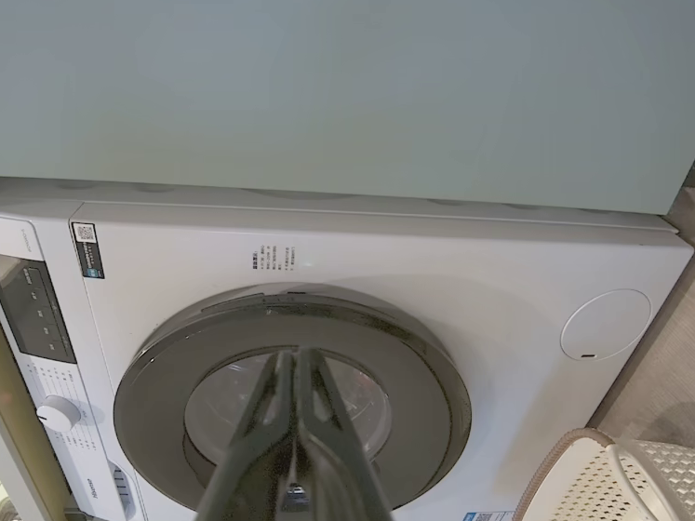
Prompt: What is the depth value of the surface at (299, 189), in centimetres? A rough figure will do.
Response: Approximately 47 cm

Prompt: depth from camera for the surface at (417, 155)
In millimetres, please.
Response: Approximately 468 mm

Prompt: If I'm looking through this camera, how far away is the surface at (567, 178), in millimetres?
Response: Approximately 498 mm

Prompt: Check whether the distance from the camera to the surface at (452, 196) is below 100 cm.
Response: Yes

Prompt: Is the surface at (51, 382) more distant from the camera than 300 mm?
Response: Yes

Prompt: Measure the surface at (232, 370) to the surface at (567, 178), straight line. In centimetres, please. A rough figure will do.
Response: Approximately 44 cm

